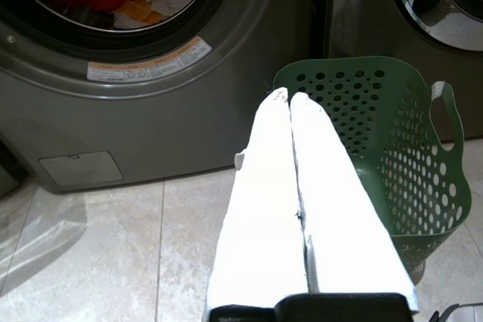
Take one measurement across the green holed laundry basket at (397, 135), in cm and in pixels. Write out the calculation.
Real span ≈ 36.0 cm
Edge pixels: (342, 59), (461, 223)
Span in the image = sqrt((461 - 342)^2 + (223 - 59)^2) = 203 px
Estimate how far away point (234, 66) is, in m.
0.737
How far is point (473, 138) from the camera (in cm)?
96.4
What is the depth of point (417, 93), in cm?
69.4
